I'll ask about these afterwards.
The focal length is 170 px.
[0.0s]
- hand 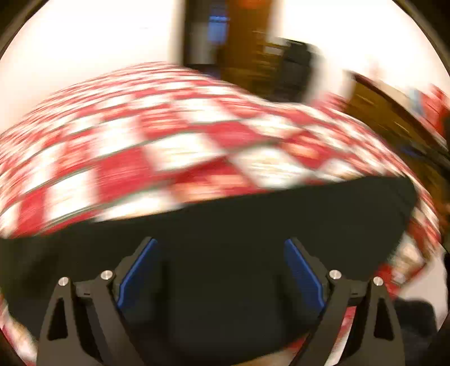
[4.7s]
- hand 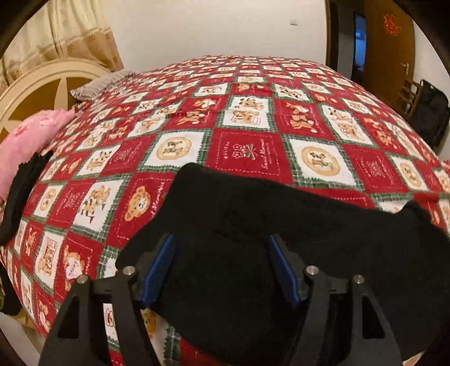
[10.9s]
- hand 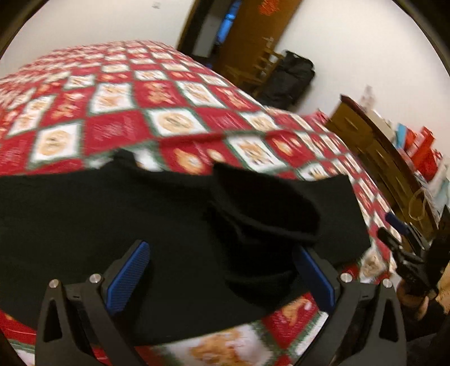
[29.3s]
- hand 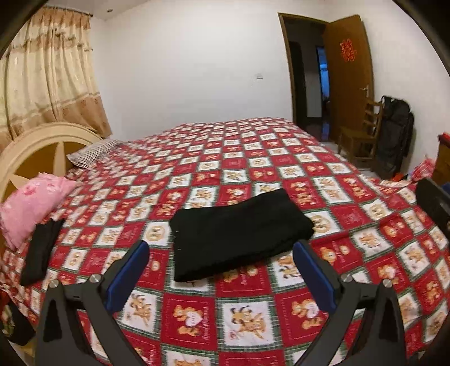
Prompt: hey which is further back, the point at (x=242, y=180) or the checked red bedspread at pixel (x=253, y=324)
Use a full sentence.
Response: Comparing the point at (x=242, y=180) with the checked red bedspread at pixel (x=253, y=324), the object at greater depth is the point at (x=242, y=180).

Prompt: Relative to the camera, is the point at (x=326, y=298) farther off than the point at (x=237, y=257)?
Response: No

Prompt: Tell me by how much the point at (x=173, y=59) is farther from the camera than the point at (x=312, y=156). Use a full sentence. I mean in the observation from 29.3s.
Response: The front-to-back separation from the point at (x=312, y=156) back to the point at (x=173, y=59) is 1076 mm.

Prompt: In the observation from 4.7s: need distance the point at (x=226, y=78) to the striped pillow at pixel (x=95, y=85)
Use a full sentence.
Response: The point at (x=226, y=78) and the striped pillow at pixel (x=95, y=85) sit about 1224 mm from each other.

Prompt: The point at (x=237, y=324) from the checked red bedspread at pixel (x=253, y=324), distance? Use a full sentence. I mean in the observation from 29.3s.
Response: The distance from the point at (x=237, y=324) to the checked red bedspread at pixel (x=253, y=324) is 23 mm.

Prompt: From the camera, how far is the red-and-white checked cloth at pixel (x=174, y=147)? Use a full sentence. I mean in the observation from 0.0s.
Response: The red-and-white checked cloth at pixel (x=174, y=147) is at a depth of 260 mm.

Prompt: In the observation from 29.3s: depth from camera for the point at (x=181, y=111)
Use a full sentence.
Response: Looking through the camera, the point at (x=181, y=111) is about 2062 mm away.

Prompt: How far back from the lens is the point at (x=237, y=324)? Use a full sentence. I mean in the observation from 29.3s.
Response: From the lens, the point at (x=237, y=324) is about 202 mm away.

